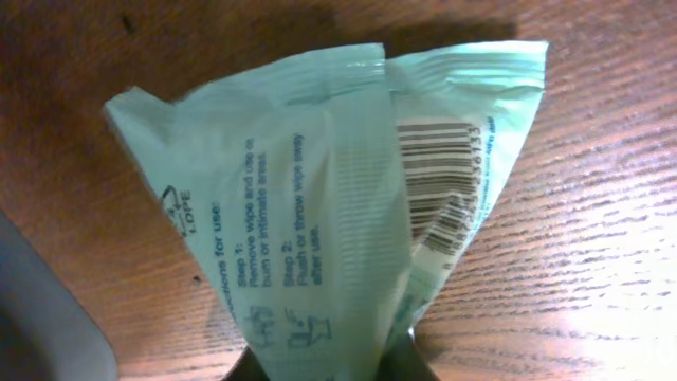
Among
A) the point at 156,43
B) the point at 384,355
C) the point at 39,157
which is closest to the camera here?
the point at 384,355

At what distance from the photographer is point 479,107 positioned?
7.5 centimetres

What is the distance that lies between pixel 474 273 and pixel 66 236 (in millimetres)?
145

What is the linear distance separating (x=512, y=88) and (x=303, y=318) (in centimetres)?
6.5

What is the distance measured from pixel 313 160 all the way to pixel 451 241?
38 mm

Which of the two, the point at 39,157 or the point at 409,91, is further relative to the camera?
the point at 39,157

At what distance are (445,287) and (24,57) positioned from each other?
0.469 feet

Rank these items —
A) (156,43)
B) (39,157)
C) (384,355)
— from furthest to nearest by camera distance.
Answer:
(39,157), (156,43), (384,355)

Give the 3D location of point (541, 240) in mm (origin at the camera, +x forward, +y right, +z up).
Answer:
(87, 53, -13)

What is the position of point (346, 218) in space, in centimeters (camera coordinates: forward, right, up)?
(6.8, 0.2, -0.6)

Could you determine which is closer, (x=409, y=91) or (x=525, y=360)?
(x=409, y=91)

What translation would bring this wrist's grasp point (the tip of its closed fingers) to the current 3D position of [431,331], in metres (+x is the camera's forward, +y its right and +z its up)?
(0.012, 0.030, -0.009)

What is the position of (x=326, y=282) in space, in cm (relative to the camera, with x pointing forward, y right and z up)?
(6.6, -0.2, -1.8)

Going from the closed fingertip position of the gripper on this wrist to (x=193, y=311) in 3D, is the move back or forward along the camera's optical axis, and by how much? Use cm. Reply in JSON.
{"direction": "forward", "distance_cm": 3.4}

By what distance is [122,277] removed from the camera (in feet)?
0.429

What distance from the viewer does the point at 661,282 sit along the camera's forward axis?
0.084m

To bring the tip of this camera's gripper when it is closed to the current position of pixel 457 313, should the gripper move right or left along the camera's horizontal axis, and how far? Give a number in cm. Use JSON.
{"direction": "right", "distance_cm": 3.7}

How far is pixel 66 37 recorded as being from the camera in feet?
0.318

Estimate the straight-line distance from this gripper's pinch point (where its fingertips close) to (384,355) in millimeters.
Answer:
33

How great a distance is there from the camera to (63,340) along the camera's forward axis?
0.134 m

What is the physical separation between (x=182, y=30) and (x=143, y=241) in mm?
74

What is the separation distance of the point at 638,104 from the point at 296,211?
0.245 feet

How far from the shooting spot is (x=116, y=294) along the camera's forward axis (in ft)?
0.444

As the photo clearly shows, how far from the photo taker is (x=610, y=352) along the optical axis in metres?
0.095

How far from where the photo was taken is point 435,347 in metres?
0.108

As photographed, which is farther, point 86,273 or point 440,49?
point 86,273

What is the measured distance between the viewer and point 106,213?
0.120 meters
